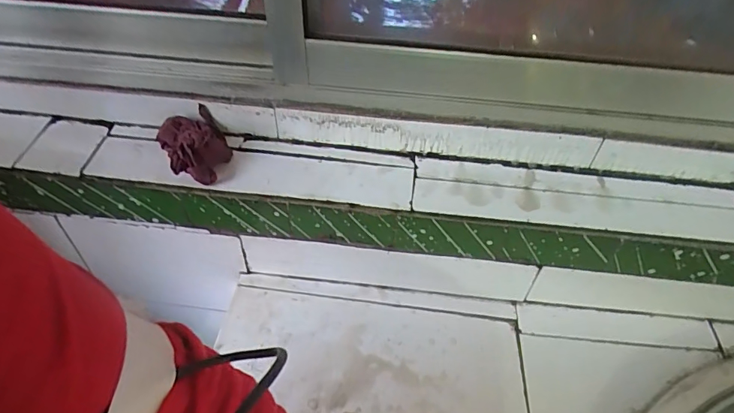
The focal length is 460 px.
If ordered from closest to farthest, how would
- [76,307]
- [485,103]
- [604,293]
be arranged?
[76,307], [485,103], [604,293]

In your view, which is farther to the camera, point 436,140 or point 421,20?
point 421,20

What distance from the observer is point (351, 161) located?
0.642 m

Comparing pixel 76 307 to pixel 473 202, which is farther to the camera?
pixel 473 202

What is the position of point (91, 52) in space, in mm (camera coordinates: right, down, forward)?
(-362, -203, 605)

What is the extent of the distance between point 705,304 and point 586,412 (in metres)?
0.268

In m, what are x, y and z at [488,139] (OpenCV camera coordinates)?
(0.171, -0.095, 0.650)

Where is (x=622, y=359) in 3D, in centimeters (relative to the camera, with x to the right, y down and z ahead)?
(38.0, 22.7, 68.4)

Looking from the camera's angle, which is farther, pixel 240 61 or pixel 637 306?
pixel 637 306

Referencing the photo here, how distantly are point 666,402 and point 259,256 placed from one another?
611 millimetres

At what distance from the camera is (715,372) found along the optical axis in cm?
64.1

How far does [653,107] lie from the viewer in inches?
23.77

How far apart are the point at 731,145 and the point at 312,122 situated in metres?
0.580

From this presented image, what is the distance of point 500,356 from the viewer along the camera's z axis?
26.03 inches

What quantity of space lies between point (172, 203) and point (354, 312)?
0.306 m

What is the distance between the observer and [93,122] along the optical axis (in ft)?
2.157

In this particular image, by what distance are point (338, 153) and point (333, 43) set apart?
153 millimetres

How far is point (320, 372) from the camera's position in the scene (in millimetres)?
634

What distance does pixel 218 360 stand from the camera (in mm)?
256

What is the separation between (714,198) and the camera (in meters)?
0.658

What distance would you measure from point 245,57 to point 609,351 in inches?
26.26

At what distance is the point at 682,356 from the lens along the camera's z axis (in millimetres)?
690

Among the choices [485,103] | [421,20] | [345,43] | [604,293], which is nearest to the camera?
[345,43]
